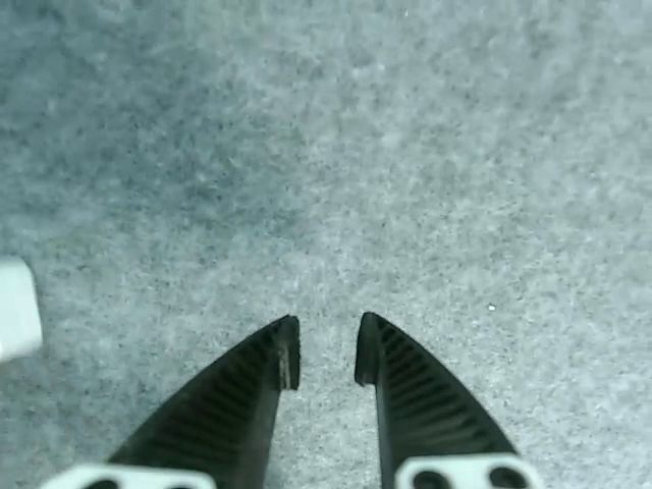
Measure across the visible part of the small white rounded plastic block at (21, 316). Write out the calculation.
Real size ≈ 3.3 cm
Edges: (21, 259), (21, 356)
Size in the image = 356 - 259 = 97 px
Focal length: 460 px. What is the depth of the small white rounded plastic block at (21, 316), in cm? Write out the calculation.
Depth = focal length * real size / size in the image = 460 * 3.3 / 97 = 15.6 cm
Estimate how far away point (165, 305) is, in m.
0.161
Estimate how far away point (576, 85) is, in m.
0.144
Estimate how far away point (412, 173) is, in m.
0.150
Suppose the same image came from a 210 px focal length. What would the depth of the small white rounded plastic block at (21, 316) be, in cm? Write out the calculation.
Depth = focal length * real size / size in the image = 210 * 3.3 / 97 = 7.1 cm
